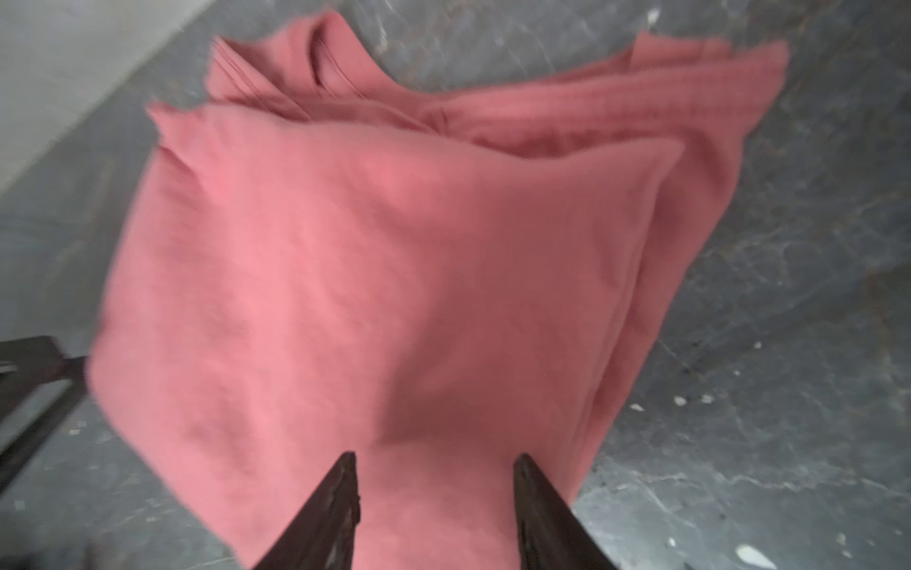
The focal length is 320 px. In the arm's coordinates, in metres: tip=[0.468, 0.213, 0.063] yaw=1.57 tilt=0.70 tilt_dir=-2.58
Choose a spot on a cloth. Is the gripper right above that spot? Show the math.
Cloth: pixel (318, 234)
Going straight down, the gripper lands at: (477, 422)
Error right in the image ≈ -0.050 m
Error up in the image ≈ 0.072 m
Image right, in the arm's axes = (cos(yaw), sin(yaw)) = (cos(1.57), sin(1.57)) = (0.001, 1.000)
Image up, in the arm's axes = (-sin(yaw), cos(yaw)) = (-1.000, 0.001)
Move = error right × image right + error up × image up = -0.050 × (0.001, 1.000) + 0.072 × (-1.000, 0.001) = (-0.072, -0.050) m
Goal = tip + move = (0.468, 0.213) + (-0.072, -0.050) = (0.396, 0.163) m
Length of the move = √((-0.072)² + (-0.050)²) = 0.088 m
Lined up (within 0.02 m)? 0.088 ≥ 0.02, so no
